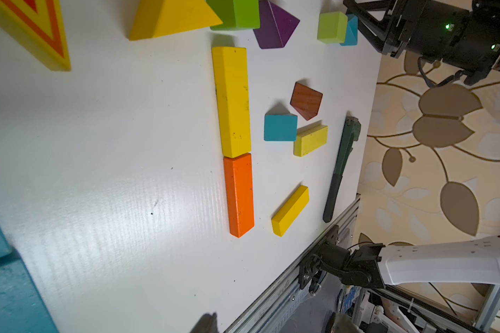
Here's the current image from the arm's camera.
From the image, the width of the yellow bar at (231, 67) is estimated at 3 cm.
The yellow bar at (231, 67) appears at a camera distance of 21 cm.
